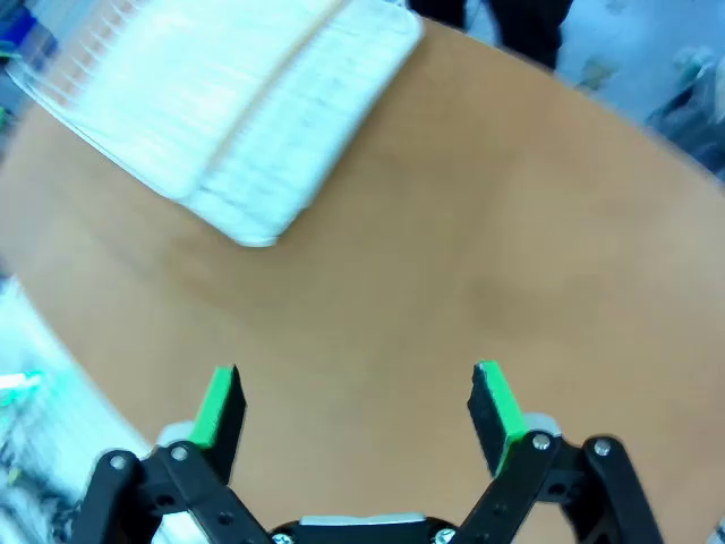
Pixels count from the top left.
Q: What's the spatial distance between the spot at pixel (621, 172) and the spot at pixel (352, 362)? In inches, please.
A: around 13.0in
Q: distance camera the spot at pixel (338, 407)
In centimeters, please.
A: around 37.6cm
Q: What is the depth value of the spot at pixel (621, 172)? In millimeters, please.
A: around 352mm
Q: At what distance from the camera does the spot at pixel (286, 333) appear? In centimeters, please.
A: around 39.6cm
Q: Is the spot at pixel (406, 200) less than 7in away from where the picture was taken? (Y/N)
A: N
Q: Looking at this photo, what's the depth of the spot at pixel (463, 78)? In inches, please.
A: around 15.6in
